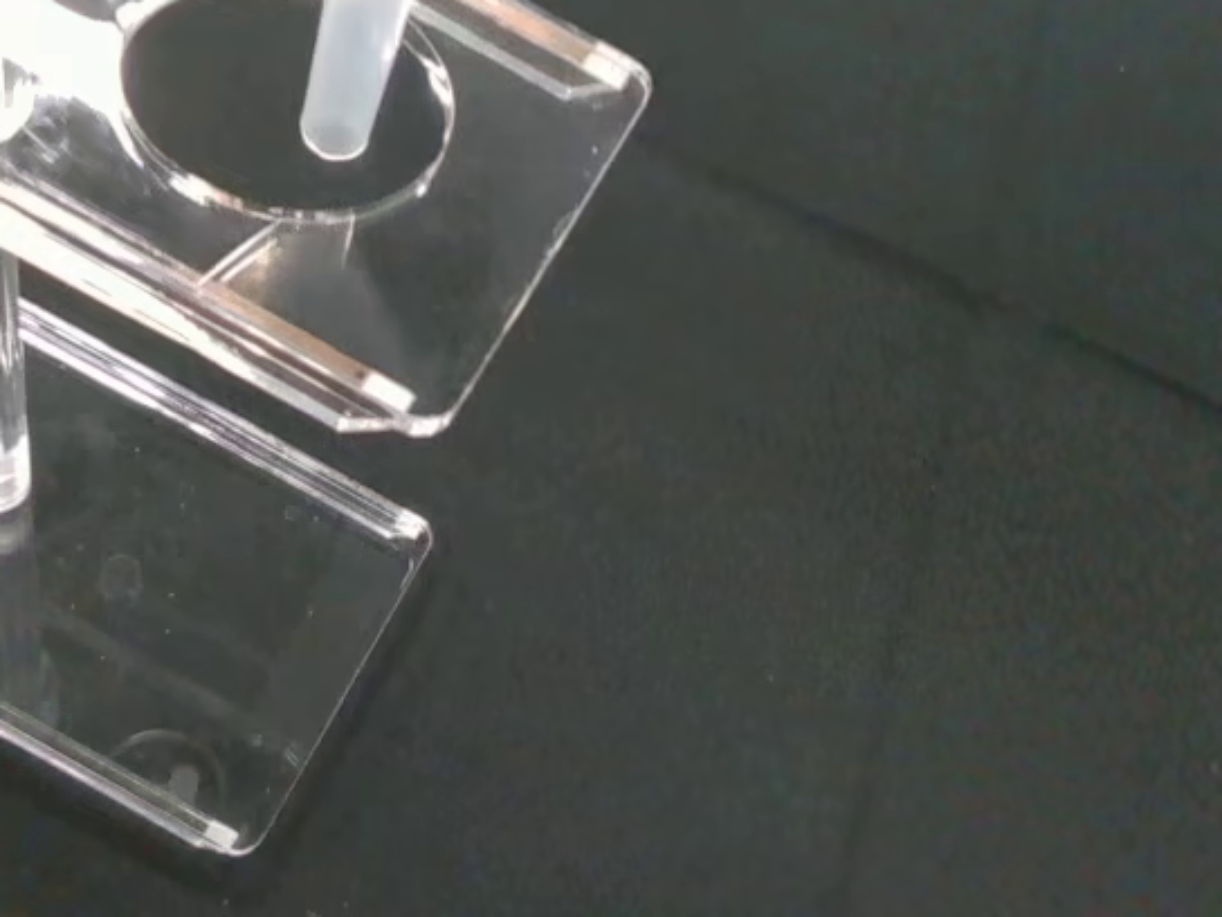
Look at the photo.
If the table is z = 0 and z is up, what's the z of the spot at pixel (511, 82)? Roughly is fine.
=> Measured up from the table, the spot at pixel (511, 82) is at 19 cm.
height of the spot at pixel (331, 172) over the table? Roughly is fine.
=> The spot at pixel (331, 172) is 19 cm above the table.
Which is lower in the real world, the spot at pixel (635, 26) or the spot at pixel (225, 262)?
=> Of the spot at pixel (635, 26) and the spot at pixel (225, 262), the spot at pixel (635, 26) is lower.
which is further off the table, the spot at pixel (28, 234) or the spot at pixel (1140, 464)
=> The one that's higher is the spot at pixel (28, 234).
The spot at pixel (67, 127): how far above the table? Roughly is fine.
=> The spot at pixel (67, 127) is 19 cm above the table.
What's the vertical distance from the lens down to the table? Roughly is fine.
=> The lens's height over the table is 33 cm.
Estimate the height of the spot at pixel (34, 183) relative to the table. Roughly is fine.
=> Relative to the table, the height of the spot at pixel (34, 183) is 18 cm.
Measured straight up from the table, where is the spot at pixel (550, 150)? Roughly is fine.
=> Relative to the table, the height of the spot at pixel (550, 150) is 19 cm.
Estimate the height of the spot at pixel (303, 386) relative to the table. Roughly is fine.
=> The spot at pixel (303, 386) is 18 cm above the table.
